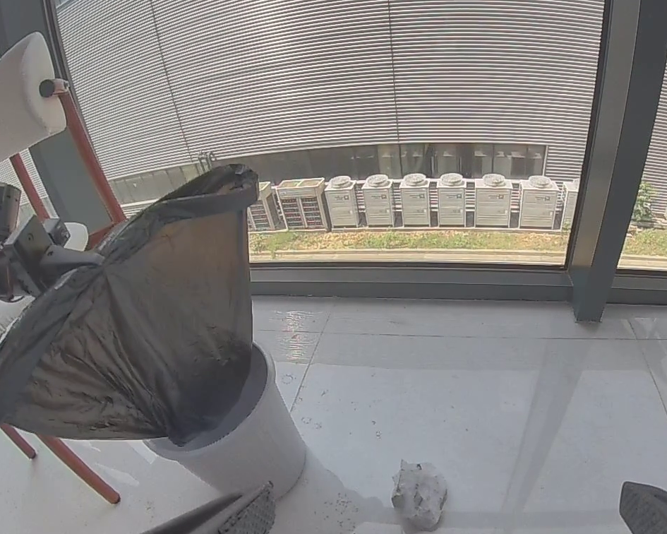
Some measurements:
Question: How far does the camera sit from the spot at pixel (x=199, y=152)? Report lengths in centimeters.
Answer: 101.7 centimeters

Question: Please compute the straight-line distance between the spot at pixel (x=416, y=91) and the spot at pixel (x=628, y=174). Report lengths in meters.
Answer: 0.480 meters

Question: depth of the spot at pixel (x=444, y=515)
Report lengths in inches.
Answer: 19.5 inches

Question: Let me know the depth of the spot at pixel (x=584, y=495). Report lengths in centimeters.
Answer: 43.6 centimeters

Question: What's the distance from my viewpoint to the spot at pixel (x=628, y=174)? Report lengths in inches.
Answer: 21.5 inches

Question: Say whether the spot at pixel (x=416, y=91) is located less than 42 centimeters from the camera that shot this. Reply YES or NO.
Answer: NO

